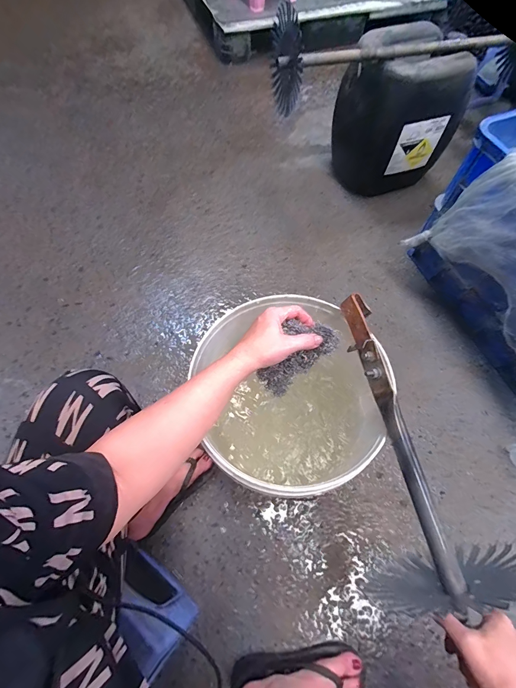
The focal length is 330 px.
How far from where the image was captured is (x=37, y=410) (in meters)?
0.38

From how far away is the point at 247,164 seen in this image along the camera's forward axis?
4.251 ft

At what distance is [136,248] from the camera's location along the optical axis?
1.06 metres

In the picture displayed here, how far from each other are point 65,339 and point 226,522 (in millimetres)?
633

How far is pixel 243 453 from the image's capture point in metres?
0.55

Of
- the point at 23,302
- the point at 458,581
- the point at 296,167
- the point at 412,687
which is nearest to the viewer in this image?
the point at 458,581

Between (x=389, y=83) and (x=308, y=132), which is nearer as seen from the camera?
(x=389, y=83)

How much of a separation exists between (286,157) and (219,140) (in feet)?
0.98

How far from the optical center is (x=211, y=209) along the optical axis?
45.82 inches

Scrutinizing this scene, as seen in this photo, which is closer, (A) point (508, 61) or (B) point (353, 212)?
(B) point (353, 212)

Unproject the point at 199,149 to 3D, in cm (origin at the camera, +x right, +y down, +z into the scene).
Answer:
(-23.7, -79.0, 134.4)

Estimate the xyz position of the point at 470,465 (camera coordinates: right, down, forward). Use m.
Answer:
(0.498, 0.284, 0.777)

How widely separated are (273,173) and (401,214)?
1.639 ft

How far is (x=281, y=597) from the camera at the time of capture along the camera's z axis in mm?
657

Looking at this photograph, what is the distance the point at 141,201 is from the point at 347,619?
1.31 meters

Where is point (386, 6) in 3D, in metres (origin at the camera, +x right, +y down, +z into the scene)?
(0.667, -1.749, 1.713)

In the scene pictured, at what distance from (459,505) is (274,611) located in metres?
0.46

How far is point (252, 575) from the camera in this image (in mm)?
677

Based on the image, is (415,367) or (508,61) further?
(508,61)

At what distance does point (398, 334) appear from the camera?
0.92 metres

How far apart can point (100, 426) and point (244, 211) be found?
3.157ft

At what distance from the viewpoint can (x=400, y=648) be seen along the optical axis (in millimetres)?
628

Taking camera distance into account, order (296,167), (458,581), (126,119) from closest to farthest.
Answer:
(458,581), (296,167), (126,119)
